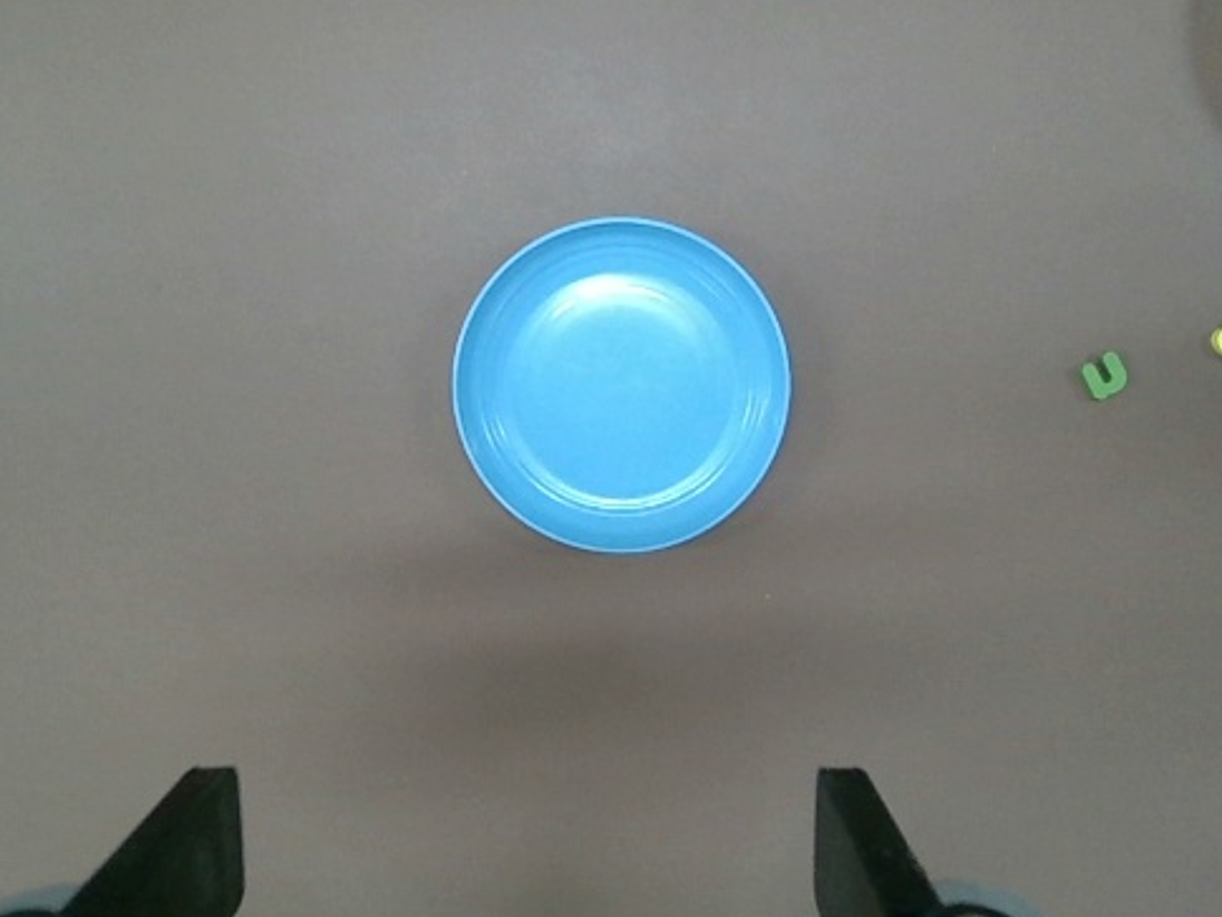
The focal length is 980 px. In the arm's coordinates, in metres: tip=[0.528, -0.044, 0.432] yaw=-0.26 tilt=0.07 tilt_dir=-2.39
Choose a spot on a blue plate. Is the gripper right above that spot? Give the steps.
Blue plate: at (621, 384)
Where the gripper would land: (602, 416)
Error right in the picture: about 0.011 m
Error up in the picture: about 0.020 m
Picture right, in the arm's axes = (cos(yaw), sin(yaw)) = (cos(-0.26), sin(-0.26)) = (0.966, -0.257)
Picture up, in the arm's axes = (-sin(yaw), cos(yaw)) = (0.257, 0.966)
Move = error right * picture right + error up * picture up = 0.011 * (0.966, -0.257) + 0.020 * (0.257, 0.966) = (0.016, 0.016) m
Target = tip + move = (0.528, -0.044) + (0.016, 0.016) = (0.544, -0.028) m
Distance to move = sqrt(0.016^2 + 0.016^2) = 0.023 m
Lined up (within 0.02 m)? 0.023 >= 0.02, so no
